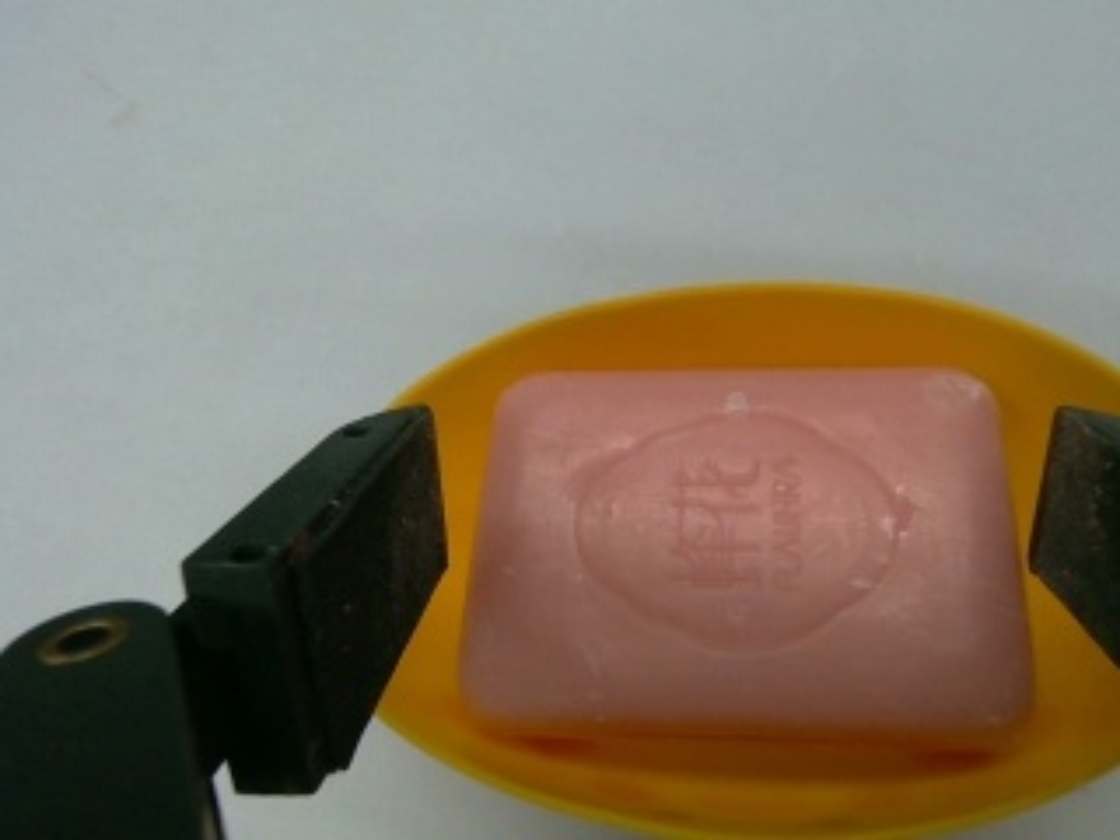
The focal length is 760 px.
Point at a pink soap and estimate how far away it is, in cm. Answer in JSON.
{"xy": [743, 572], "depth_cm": 10.1}
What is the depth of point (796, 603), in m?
0.099
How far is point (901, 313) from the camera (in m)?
0.114
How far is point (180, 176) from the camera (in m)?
0.217
